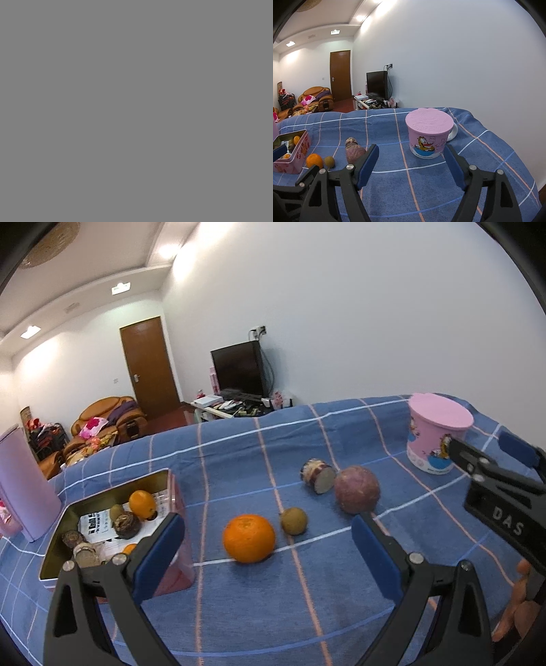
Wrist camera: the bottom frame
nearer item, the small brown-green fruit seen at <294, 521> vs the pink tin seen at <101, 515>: The small brown-green fruit
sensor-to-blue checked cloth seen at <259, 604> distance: 13.5 centimetres
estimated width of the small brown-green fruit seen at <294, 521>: 2.6 centimetres
